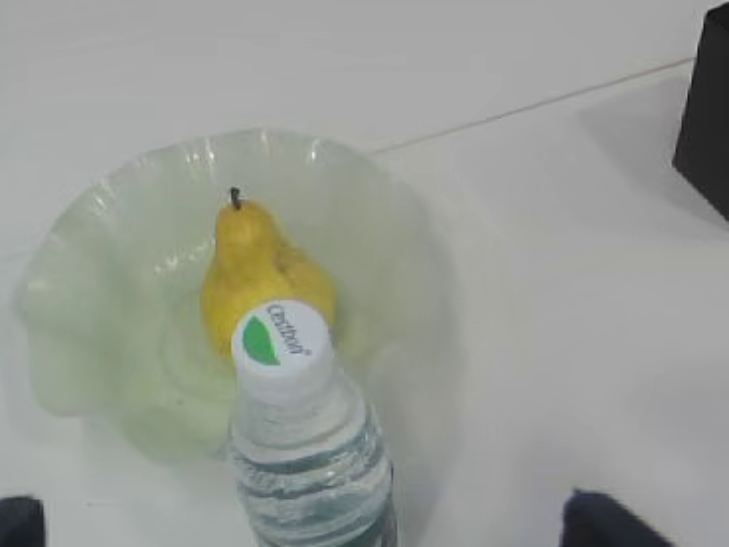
measured depth of pixel x=10, y=391 = 51.8 cm
lens-to-pixel x=623, y=443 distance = 47.3 cm
Distance (pixel x=425, y=158, pixel x=623, y=443) = 22.5 cm
pixel x=10, y=391 ↔ pixel x=251, y=8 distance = 36.2 cm
pixel x=465, y=40 distance from lens = 69.0 cm
depth reading for pixel x=251, y=8 = 74.0 cm
